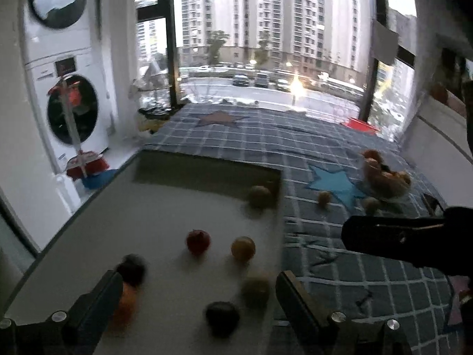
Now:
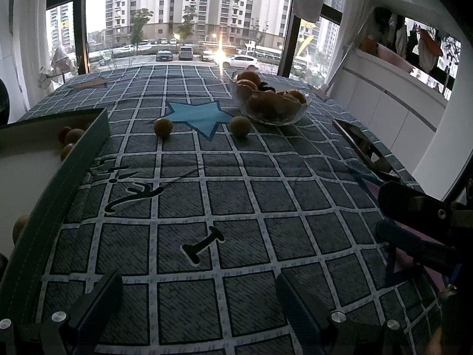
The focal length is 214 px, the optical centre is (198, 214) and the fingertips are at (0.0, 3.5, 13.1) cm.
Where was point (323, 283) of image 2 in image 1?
[413, 329]
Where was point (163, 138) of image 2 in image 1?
[322, 207]
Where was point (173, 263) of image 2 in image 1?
[350, 312]
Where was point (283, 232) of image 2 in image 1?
[398, 295]
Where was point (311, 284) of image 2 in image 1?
[409, 328]
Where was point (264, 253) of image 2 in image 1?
[390, 308]
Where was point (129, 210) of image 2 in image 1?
[321, 272]
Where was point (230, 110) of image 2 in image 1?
[357, 182]
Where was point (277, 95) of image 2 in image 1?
[394, 178]
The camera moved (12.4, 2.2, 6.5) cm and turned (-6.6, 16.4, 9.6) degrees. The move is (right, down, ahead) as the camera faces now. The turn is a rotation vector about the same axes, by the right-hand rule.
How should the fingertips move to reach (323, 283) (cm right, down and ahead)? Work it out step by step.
Match in image 1: (413, 329)
Lens distortion: too large to triangulate
Depth by eye: about 12.4 cm
Right of the camera: about 8.6 cm
Down from the camera: about 4.8 cm
From the fingertips = (right, down, depth) - fingertips = (8.6, 4.8, 12.4) - (0.0, 3.5, 13.1) = (8.6, 1.3, -0.7) cm
Between the fingers? no
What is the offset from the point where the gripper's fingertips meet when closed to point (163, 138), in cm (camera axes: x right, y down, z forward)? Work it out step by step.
Match in image 1: (322, 207)
Lens distortion: too large to triangulate
Depth by eye: about 22.6 cm
Right of the camera: about -3.9 cm
Down from the camera: about -8.5 cm
From the fingertips = (right, down, depth) - fingertips = (-3.9, -8.5, 22.6) - (0.0, 3.5, 13.1) = (-3.9, -12.0, 9.5) cm
Between the fingers? no
